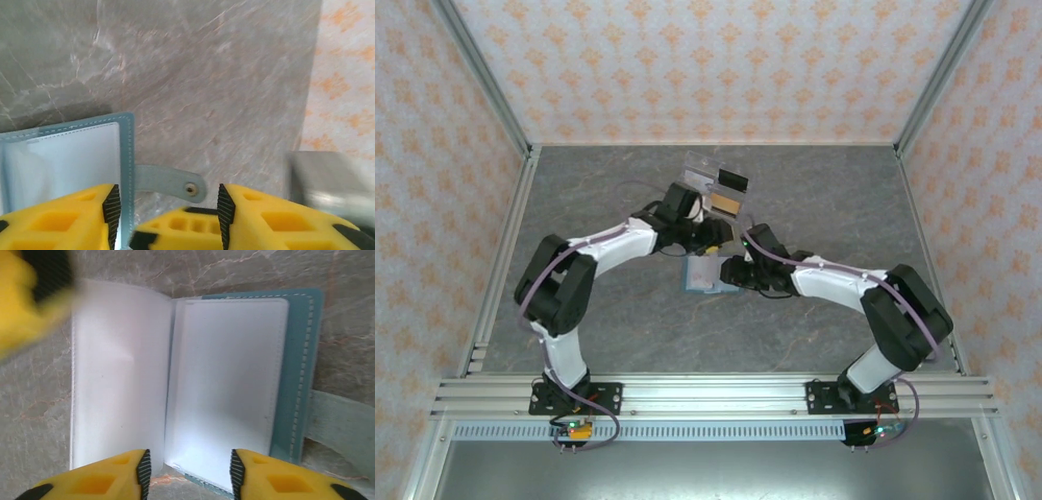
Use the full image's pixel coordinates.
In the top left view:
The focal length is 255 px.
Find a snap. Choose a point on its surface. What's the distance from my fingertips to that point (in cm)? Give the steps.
Where the fingertips would meet: at (168, 195), depth ≈ 9.4 cm
Snap: at (170, 181), depth ≈ 18.6 cm
Ahead = object depth − fingertip depth = 18.6 − 9.4 = 9.2 cm
Right of the fingertips ≈ 0.2 cm
Down from the fingertips ≈ 2.4 cm
Distance = √(ahead² + right² + down²) = √(9.2² + 0.2² + 2.4²) = 9.5 cm
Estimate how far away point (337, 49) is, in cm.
51.5
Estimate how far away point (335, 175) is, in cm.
10.5
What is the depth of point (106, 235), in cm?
8.0
